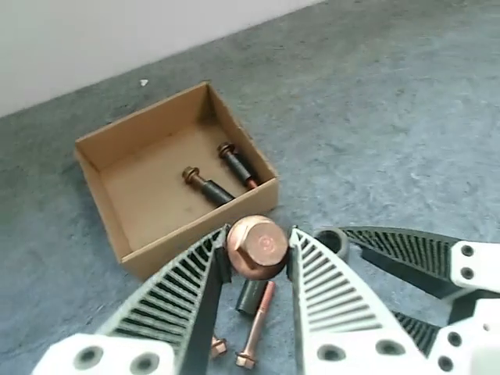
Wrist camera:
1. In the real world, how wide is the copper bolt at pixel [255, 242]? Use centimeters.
roughly 2.1 centimeters
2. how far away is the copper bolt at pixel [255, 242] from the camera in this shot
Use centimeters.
roughly 11.7 centimeters
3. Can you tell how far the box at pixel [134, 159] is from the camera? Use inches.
roughly 15.5 inches
